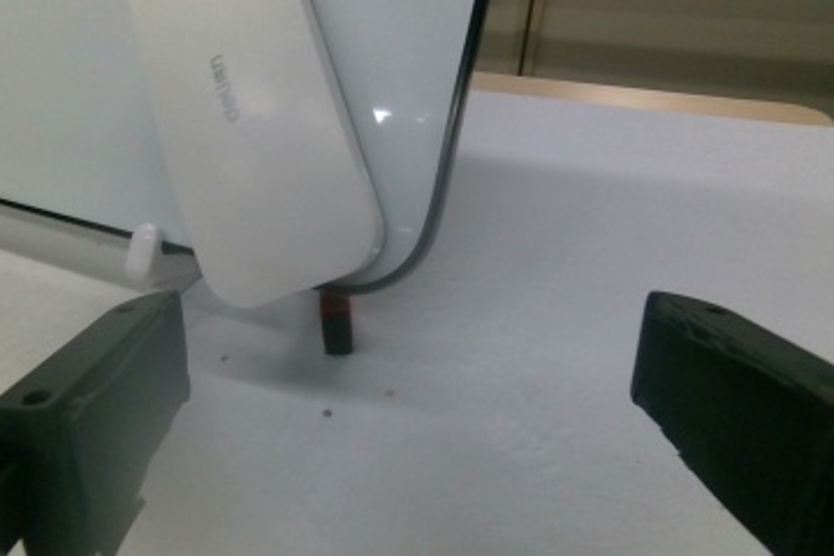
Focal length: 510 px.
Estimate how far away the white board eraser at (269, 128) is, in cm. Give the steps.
Actual span: about 6.1 cm
Opposite edges: (167, 161), (344, 105)
Span in the image = sqrt((344 - 167)^2 + (161 - 105)^2) = 186 px
Depth = focal length * actual span / span in the image = 510 * 6.1 / 186 = 16.7 cm
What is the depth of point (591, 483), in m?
0.149
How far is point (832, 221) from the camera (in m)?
0.244
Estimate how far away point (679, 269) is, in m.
0.221
